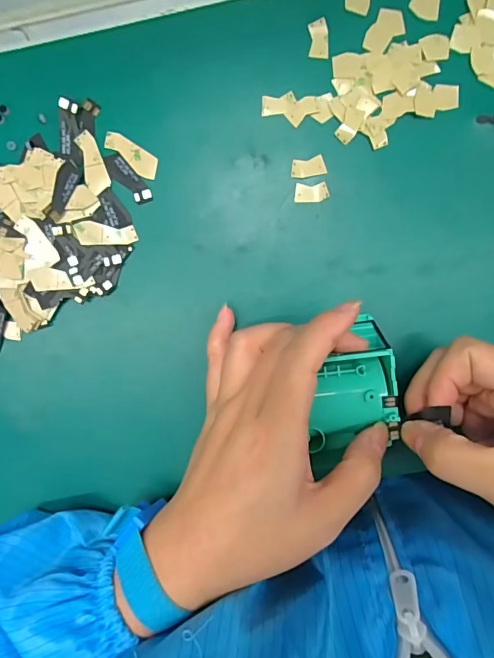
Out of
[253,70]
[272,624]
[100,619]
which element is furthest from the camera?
[253,70]

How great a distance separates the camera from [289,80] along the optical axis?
264 millimetres

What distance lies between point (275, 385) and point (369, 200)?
0.431ft

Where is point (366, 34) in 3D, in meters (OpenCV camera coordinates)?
(0.070, -0.172, 0.260)

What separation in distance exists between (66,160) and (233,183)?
0.103 m

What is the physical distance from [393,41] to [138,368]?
24.8 cm

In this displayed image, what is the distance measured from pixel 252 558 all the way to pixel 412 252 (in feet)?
0.625

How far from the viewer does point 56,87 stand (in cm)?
26.7

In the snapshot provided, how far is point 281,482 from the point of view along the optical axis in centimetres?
20.1

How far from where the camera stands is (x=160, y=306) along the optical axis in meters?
0.279

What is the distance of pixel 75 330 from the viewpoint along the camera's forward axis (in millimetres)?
282

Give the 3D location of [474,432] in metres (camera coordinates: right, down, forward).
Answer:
(0.131, 0.059, 0.256)

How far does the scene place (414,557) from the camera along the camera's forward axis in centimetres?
21.1

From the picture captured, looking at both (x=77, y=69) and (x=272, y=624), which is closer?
(x=272, y=624)

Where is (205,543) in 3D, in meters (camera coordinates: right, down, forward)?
(-0.019, 0.101, 0.209)

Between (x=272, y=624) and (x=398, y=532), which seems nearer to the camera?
(x=272, y=624)

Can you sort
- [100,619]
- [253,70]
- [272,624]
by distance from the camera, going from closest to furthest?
[272,624] < [100,619] < [253,70]

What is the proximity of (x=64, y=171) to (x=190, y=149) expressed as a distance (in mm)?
77

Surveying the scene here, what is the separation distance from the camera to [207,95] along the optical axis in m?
0.268

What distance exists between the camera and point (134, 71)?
0.270 m

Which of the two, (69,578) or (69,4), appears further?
(69,4)

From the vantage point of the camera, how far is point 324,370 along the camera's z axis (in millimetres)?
241
